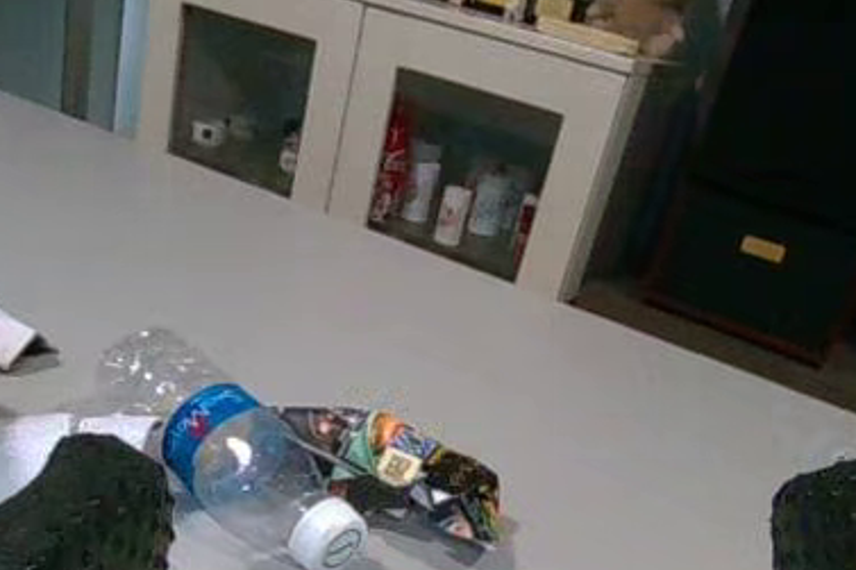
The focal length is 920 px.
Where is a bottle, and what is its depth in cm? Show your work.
Position in the image: (230, 450)
Opposite edges: (190, 489), (274, 416)
Apparent size = √((274 − 190)² + (489 − 416)²) = 111 px
Real size ≈ 4.4 cm
Depth = focal length × real size ÷ apparent size = 920 × 4.4 ÷ 111 = 36.5 cm
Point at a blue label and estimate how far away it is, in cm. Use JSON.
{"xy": [214, 405], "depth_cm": 37.5}
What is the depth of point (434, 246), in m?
1.257
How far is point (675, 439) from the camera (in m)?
0.552
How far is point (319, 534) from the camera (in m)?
0.340
